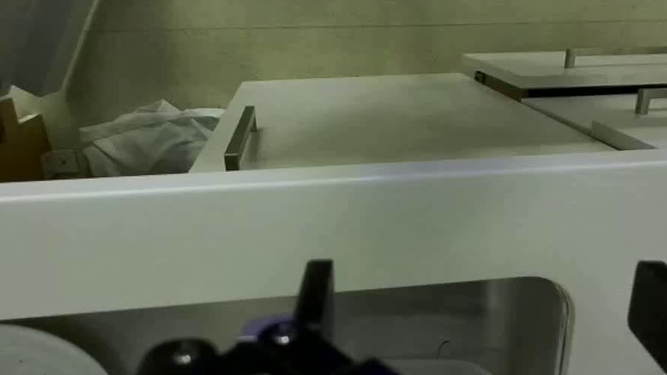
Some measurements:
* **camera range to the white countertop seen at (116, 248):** 44.6 centimetres
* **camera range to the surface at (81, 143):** 131.6 centimetres
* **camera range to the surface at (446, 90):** 100.8 centimetres
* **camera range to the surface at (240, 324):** 66.0 centimetres
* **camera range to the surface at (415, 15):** 127.4 centimetres
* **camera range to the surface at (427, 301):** 65.0 centimetres
